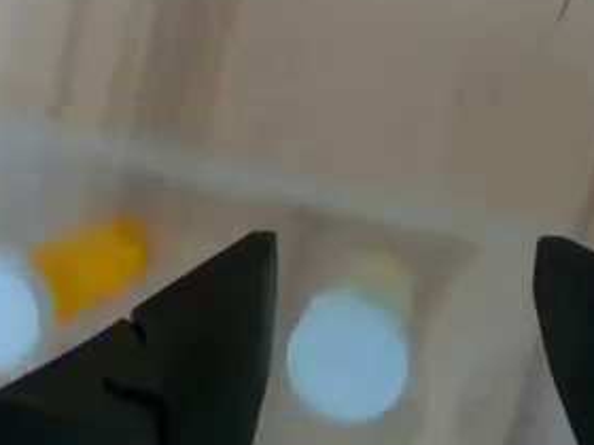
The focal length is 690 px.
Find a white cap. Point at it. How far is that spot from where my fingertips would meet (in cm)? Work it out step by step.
Where the fingertips would meet: pixel (419, 275), depth: about 11.0 cm
White cap: pixel (346, 342), depth: about 14.2 cm
Forward = object depth - fingertip depth = 14.2 - 11.0 = 3.2 cm
Right of the fingertips: about -1.2 cm
Down from the fingertips: about 1.9 cm
Distance = sqrt(forward^2 + right^2 + down^2) = sqrt(3.2^2 + (-1.2)^2 + 1.9^2) = 3.9 cm
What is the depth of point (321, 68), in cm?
20.2
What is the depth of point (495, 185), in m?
0.202
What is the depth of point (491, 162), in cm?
20.1
